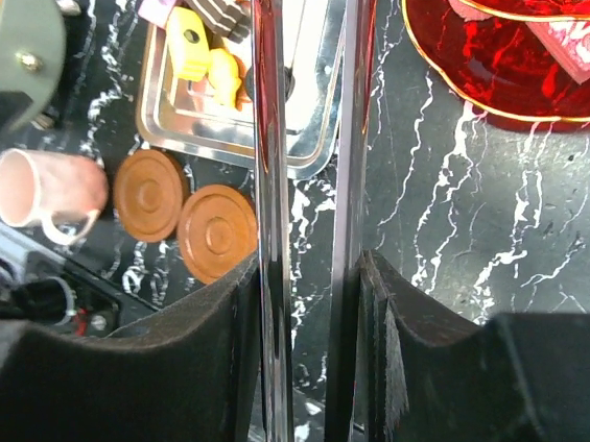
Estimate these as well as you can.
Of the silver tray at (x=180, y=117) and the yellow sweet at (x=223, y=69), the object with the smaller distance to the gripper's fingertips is the yellow sweet.
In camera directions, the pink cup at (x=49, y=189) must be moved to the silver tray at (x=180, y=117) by 0.137m right, 0.082m up and 0.019m forward.
